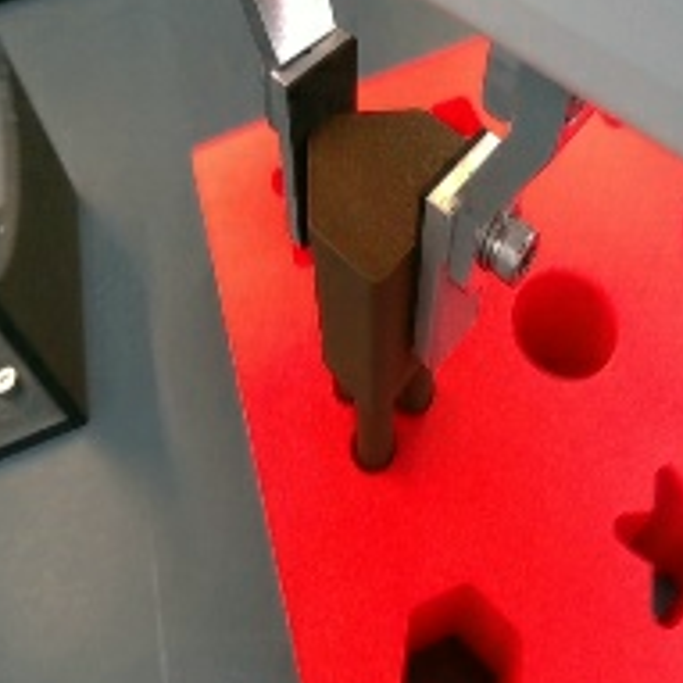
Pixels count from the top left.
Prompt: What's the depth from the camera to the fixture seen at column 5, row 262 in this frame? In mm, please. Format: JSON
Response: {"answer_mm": 202}

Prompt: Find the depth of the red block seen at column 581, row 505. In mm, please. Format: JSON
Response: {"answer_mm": 161}

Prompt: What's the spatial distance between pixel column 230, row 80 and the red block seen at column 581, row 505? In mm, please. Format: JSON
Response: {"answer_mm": 275}

